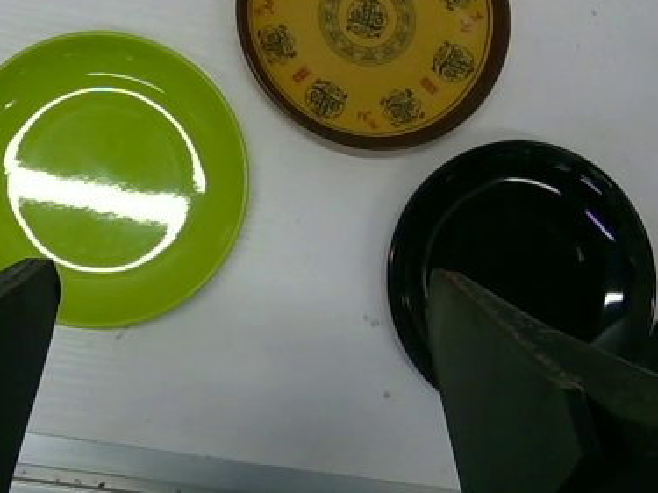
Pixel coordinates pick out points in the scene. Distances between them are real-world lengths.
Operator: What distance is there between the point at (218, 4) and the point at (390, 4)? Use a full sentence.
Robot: The distance of the point at (218, 4) from the point at (390, 4) is about 96 mm.
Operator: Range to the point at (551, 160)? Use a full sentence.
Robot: Seen from the camera, the point at (551, 160) lies at a depth of 382 mm.
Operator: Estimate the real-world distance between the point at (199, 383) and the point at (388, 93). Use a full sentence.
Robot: The actual distance between the point at (199, 383) and the point at (388, 93) is close to 185 mm.
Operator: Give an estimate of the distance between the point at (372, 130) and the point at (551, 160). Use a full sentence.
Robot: Measured point to point, the point at (372, 130) and the point at (551, 160) are 98 mm apart.
